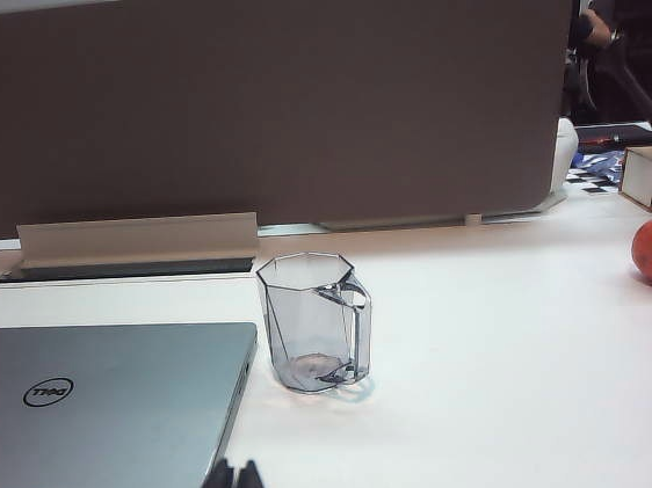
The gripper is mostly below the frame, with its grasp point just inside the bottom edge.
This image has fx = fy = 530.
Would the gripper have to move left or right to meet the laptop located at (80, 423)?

Left, judging by the image.

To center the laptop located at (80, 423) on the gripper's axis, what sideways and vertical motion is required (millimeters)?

You'd move 155 mm left and 228 mm down.

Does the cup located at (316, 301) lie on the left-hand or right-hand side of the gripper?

Going by the photo, right.

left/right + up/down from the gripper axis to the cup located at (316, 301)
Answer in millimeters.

Shift 25 mm right and 149 mm down.

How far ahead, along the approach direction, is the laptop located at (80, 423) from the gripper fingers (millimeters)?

Approximately 223 mm.

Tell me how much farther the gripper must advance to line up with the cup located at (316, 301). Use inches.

Approximately 10.9 in.

